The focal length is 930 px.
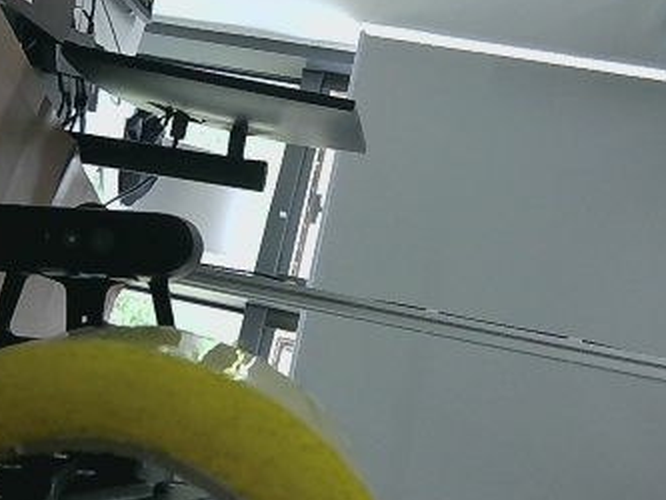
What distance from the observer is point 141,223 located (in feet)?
1.04

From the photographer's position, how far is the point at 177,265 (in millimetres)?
317

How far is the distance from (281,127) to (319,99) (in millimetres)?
174

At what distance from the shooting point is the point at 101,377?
0.506 ft

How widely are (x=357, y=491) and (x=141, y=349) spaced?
1.71 inches

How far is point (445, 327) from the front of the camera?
4.988 ft

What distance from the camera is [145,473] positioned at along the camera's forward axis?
0.823 ft

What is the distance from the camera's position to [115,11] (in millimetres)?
1451

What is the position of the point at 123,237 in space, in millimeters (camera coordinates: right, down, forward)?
(-72, -4, 316)

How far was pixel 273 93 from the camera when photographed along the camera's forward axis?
0.96 m

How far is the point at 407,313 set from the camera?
4.982 ft

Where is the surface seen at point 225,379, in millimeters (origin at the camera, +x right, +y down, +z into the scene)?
(-18, 22, 157)

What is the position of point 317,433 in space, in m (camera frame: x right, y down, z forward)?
(-0.003, 0.031, 0.158)

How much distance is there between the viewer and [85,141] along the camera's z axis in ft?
3.97
